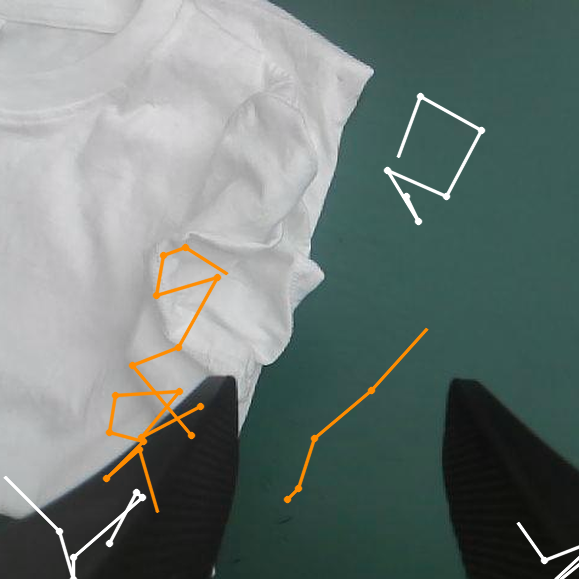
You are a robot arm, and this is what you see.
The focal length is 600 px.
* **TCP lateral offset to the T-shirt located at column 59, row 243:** Left by 0.145 metres
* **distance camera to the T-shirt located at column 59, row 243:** 0.311 metres
